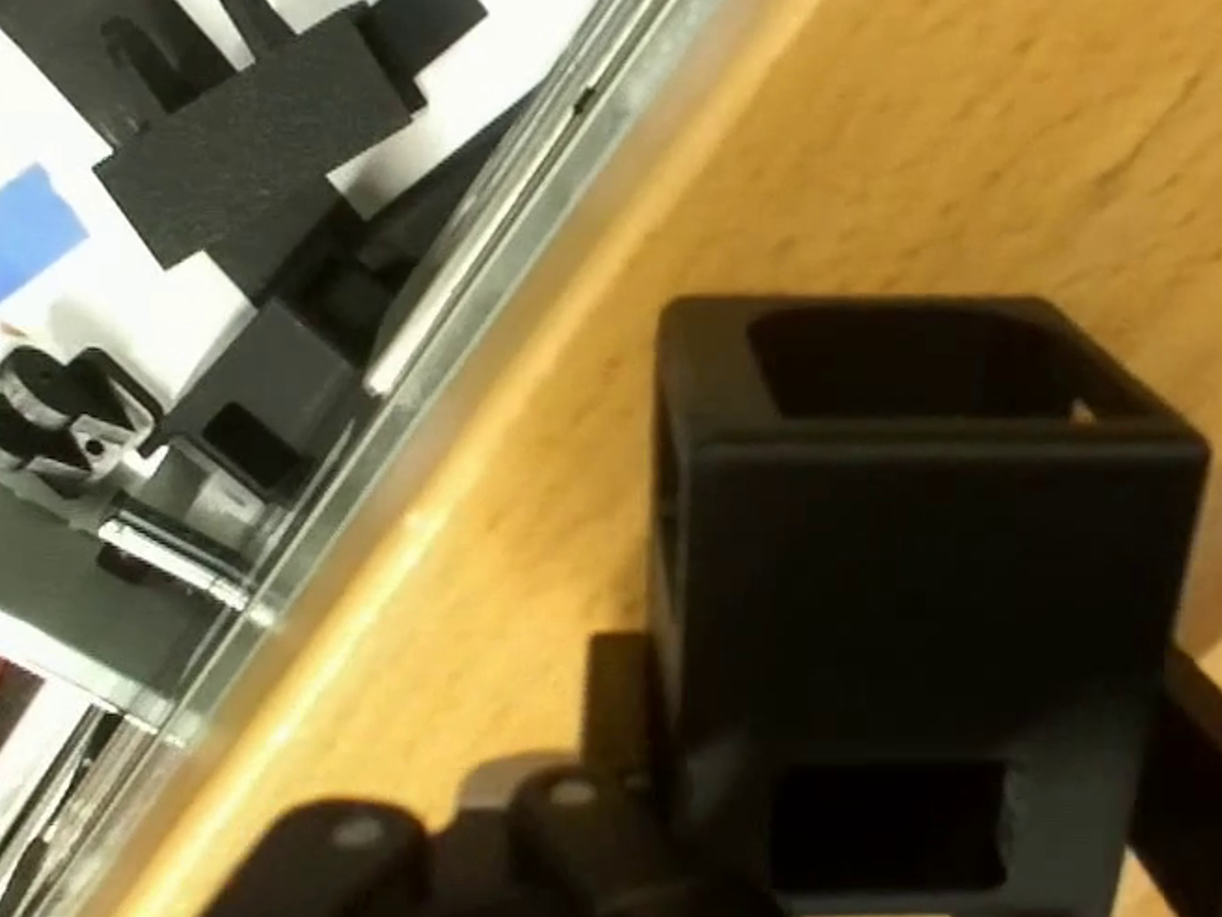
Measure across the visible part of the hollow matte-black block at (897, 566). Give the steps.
True size ≈ 6.4 cm
Edges: (821, 914), (956, 298)
Size in pixels = √((956 − 821)² + (914 − 298)²) = 631 px
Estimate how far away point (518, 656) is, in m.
0.171
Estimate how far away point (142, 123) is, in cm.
37.1
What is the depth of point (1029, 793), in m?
0.129
